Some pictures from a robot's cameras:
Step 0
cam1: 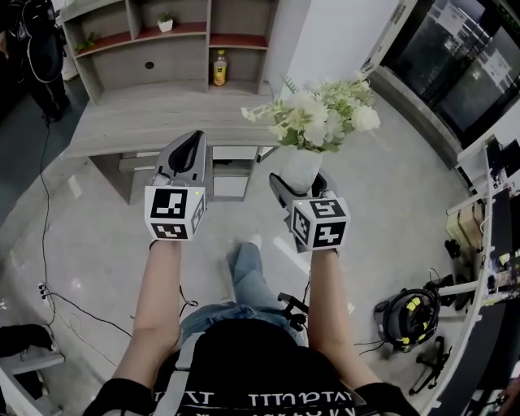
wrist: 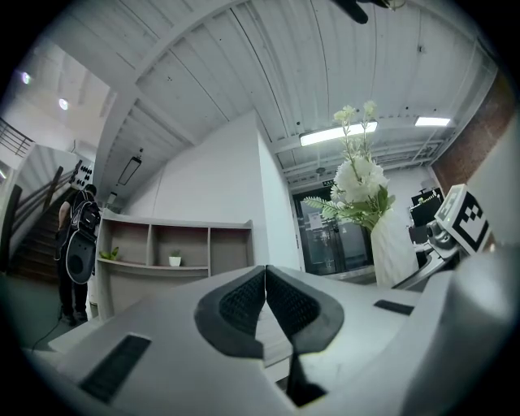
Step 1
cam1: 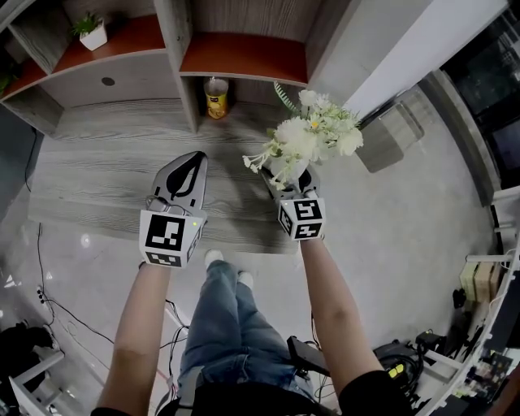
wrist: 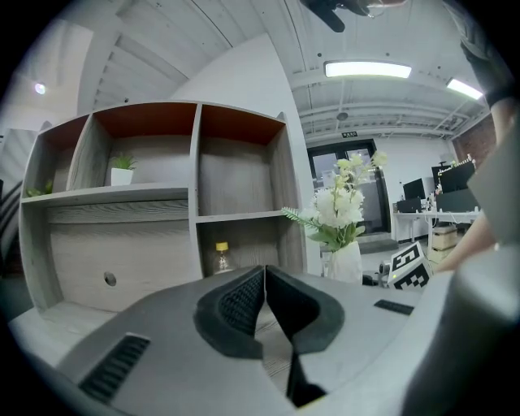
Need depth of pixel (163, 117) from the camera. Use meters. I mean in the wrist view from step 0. 1.09
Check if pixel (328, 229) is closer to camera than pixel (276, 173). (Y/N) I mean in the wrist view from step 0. N
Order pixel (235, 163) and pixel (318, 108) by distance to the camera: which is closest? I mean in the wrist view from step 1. pixel (235, 163)
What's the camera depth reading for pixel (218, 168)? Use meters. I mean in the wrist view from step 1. 0.36
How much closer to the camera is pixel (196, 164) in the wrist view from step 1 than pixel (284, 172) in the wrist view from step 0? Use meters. 2.34
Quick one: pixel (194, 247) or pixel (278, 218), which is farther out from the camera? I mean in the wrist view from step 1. pixel (278, 218)
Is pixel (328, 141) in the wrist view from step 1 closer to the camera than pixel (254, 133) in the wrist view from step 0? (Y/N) N
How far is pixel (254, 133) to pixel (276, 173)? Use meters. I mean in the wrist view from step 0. 0.63
